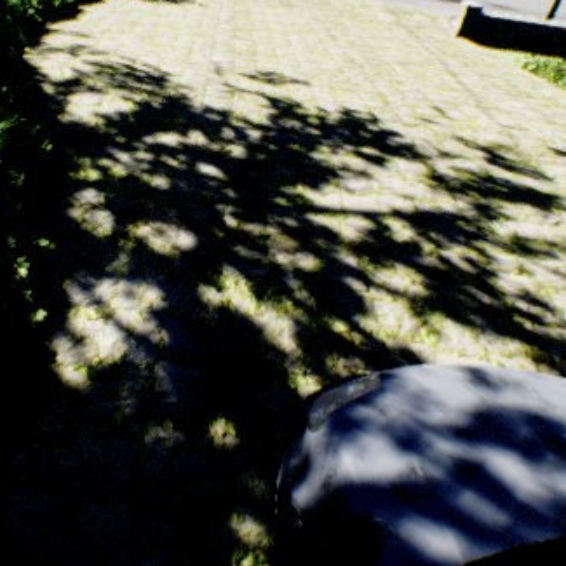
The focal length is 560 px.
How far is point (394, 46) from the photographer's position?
42.8 ft

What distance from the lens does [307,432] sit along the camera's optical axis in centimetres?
261

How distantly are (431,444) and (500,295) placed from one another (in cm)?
300

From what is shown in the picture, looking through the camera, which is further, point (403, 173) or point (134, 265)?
point (403, 173)

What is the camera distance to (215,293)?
167 inches

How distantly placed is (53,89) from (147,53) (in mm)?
2562

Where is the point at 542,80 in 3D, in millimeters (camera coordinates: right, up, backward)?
(5283, 4277, -12236)

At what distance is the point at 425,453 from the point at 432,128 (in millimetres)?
6216

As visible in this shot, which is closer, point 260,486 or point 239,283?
point 260,486

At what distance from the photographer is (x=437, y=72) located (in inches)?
439

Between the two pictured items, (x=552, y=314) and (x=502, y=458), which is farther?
(x=552, y=314)

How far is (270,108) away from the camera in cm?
718

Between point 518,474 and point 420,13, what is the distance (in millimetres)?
18874

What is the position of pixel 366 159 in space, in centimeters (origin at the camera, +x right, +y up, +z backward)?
(93, 146, -658)

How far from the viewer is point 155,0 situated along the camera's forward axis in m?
13.2

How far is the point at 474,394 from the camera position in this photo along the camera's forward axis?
275 cm

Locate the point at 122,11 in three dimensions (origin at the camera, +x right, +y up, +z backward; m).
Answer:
(-3.50, 6.01, -11.18)

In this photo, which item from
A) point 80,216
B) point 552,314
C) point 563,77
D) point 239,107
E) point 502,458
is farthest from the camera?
point 563,77

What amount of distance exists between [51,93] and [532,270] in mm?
5471

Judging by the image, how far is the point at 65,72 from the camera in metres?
6.78

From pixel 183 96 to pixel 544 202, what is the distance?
4336 mm

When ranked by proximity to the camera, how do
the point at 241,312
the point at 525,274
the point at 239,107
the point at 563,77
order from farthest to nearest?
the point at 563,77, the point at 239,107, the point at 525,274, the point at 241,312

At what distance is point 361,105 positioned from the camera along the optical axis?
26.3 feet
